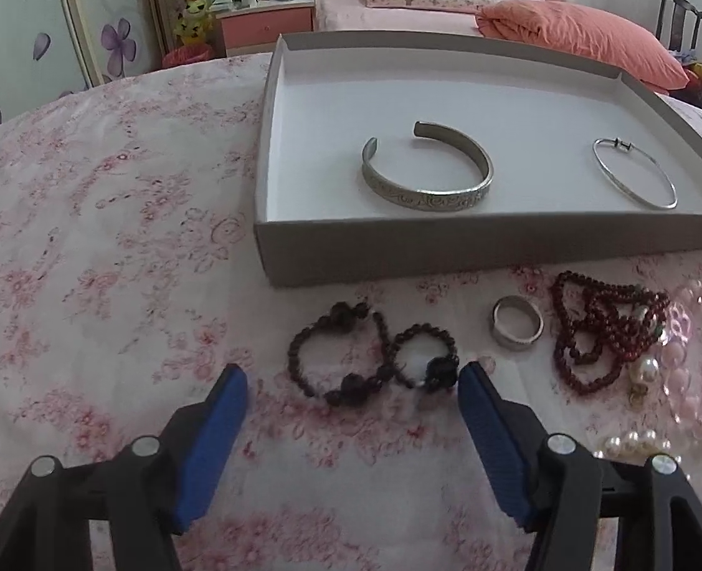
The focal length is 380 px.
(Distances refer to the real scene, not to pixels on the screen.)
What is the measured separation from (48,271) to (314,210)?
14.1 cm

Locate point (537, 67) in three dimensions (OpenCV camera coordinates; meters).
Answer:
(0.161, -0.188, 0.263)

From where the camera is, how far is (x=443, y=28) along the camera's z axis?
1.182 metres

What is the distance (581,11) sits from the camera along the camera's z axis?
0.865 metres

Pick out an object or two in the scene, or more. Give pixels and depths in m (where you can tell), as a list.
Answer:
- grey box (480,249): 0.138 m
- thin silver bangle (634,172)
- silver ring (517,322)
- nightstand (265,25): 1.463 m
- wide silver cuff (427,174): 0.184 m

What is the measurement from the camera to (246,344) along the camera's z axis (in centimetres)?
13.2

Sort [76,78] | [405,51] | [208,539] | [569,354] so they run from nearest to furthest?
[208,539] → [569,354] → [405,51] → [76,78]

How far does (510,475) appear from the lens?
0.073 metres

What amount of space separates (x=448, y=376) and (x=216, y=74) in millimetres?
294

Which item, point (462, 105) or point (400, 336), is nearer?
point (400, 336)

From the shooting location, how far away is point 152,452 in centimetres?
7.0

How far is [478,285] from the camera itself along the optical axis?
148 millimetres

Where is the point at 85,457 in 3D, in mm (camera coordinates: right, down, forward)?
(-94, 62, 102)

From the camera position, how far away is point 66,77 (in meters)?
0.900

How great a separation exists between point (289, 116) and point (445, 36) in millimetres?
147

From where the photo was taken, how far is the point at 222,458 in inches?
3.48

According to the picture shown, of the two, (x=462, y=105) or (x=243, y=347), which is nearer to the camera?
(x=243, y=347)

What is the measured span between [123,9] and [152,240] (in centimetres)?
184.6
